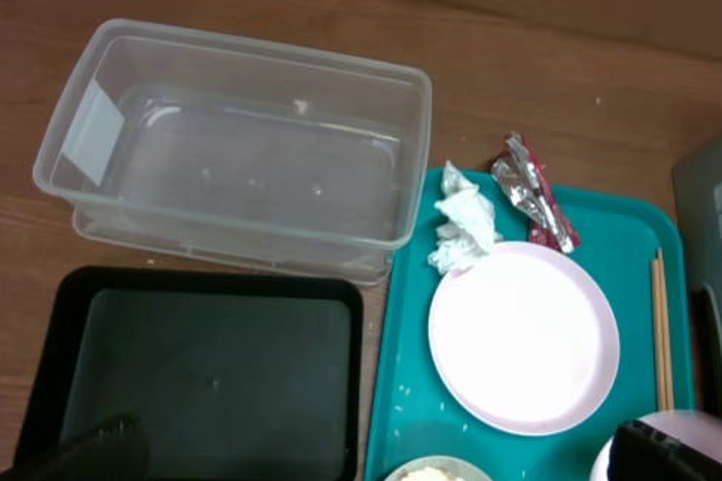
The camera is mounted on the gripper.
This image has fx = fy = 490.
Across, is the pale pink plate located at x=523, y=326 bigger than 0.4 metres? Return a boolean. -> false
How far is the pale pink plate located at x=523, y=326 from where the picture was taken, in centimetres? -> 48.0 centimetres
